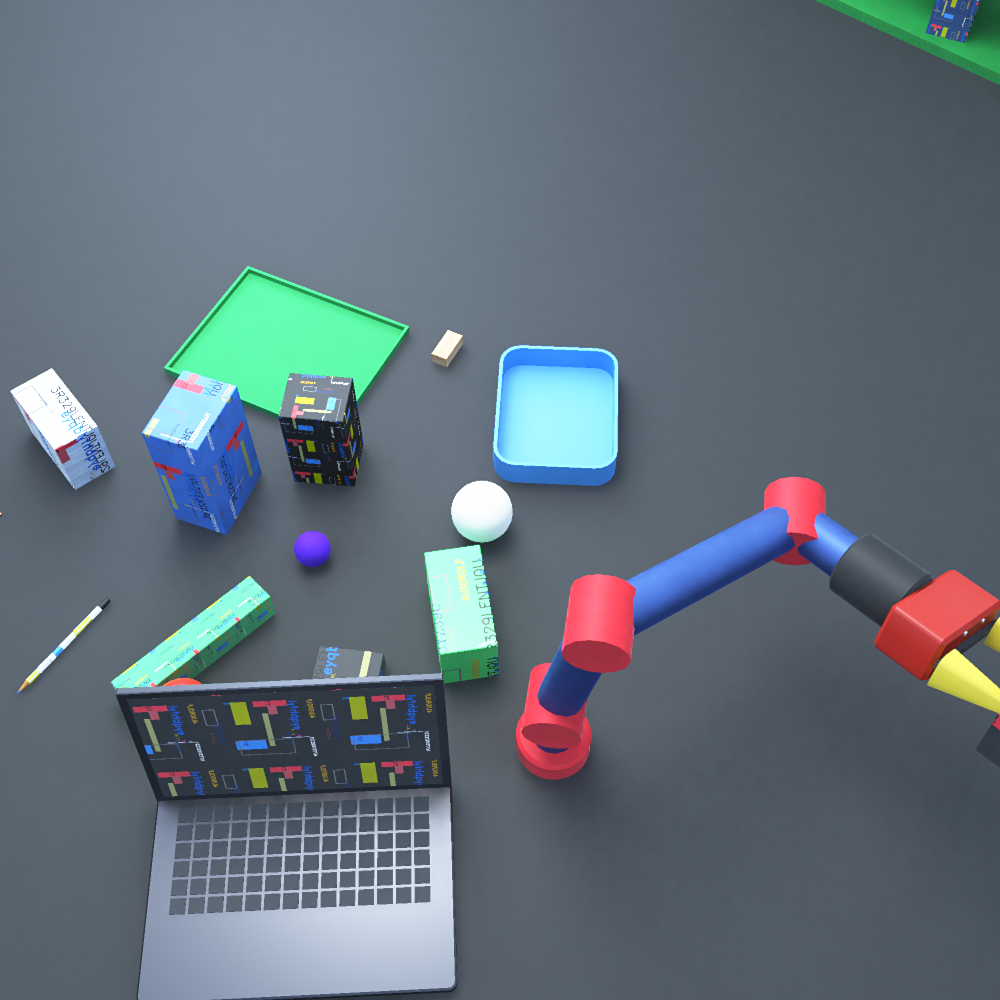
> Need to know if the spot at column 305, row 916 is further from the camera than the box at pixel column 63, row 428.
No.
> Need to know if the spot at column 217, row 661 is further from the camera than the block at pixel column 447, row 348.
No.
> Need to know if the spot at column 64, row 210 is further from the camera than the spot at column 273, row 975.
Yes.
> Need to know if the spot at column 432, row 850 is further from the camera than the spot at column 285, row 202.
No.
> Looking at this photo, what's the depth of the spot at column 197, row 762 in feet? Just the number.
4.2
